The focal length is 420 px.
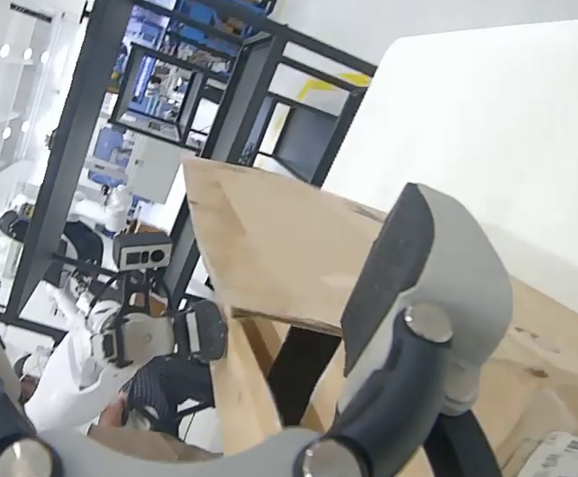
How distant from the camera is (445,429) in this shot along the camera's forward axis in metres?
0.090

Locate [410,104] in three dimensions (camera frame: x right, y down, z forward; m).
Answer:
(0.163, -0.181, 0.592)

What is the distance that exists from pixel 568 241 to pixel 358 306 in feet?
1.015

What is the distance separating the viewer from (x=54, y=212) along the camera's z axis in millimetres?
799

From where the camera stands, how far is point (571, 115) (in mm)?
367

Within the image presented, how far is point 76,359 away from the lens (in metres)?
0.545

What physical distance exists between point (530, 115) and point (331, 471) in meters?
0.425

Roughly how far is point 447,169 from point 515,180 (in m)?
0.096

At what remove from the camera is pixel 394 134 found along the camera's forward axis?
1.996 feet

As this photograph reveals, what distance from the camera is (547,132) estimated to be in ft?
1.268

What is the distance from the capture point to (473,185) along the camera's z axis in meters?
0.453

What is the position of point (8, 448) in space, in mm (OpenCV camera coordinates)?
(-39, 30, 56)

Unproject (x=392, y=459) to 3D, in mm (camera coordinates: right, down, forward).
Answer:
(14, 31, 69)

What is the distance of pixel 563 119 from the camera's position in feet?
1.223

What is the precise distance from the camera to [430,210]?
0.091 m
